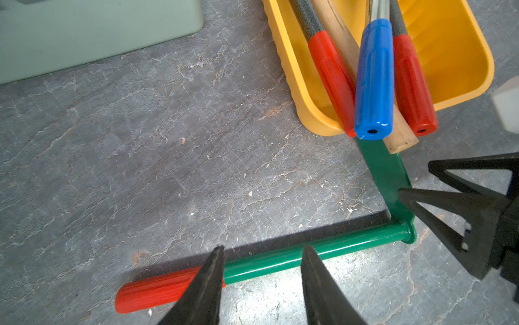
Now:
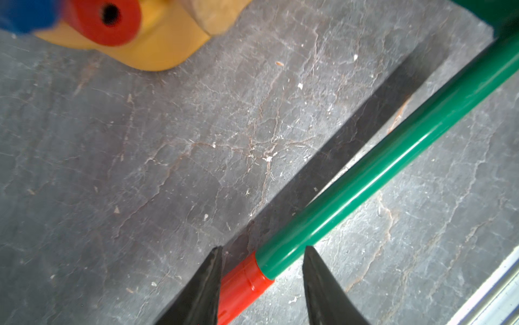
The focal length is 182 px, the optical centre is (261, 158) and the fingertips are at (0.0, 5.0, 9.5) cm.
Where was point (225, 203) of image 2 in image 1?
[315, 224]
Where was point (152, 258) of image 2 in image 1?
[257, 235]
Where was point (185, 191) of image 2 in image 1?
[295, 204]
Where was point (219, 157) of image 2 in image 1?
[323, 194]
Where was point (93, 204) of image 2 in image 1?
[239, 183]
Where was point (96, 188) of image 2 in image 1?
[245, 174]
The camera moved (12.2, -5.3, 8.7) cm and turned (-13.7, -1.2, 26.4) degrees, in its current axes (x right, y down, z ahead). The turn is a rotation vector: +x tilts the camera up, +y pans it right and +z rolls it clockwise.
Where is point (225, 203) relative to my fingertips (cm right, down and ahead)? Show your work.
Match in image 1: (315, 224)
Lens distortion: small
Without the rotation = (315, 224) rotated by (13.7, 1.2, -26.4) degrees = (330, 149)
Shift in x = 330 - 225 = 105 px
Pixels from centre = 330 - 261 = 69 px
Depth = (focal length * move right - pixels from centre * move ahead) / shift = (182 * 12.2 - 69 * 8.7) / 105 = (2220.4 - 600.3) / 105 = 1620.1 / 105 = 15.4 cm
Right of the camera ~ -3.0 cm
Down from the camera ~ 3.6 cm
Offset = (right, down, depth) - fingertips = (-3.0, 3.6, 15.4) - (0.0, 5.0, 9.5) = (-3.0, -1.4, 5.9) cm
Between the fingers? no
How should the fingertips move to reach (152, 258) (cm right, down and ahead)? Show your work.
Match in image 1: (257, 235)
Lens distortion: small
Without the rotation = (257, 235) rotated by (13.7, 1.2, -26.4) degrees = (284, 182)
Shift in x = 284 - 152 = 132 px
Pixels from centre = 284 - 261 = 23 px
Depth = (focal length * move right - pixels from centre * move ahead) / shift = (182 * 12.2 - 23 * 8.7) / 132 = (2220.4 - 200.1) / 132 = 2020.3 / 132 = 15.3 cm
Right of the camera ~ -9.2 cm
Down from the camera ~ 7.9 cm
Offset = (right, down, depth) - fingertips = (-9.2, 7.9, 15.3) - (0.0, 5.0, 9.5) = (-9.2, 2.9, 5.8) cm
Between the fingers? no
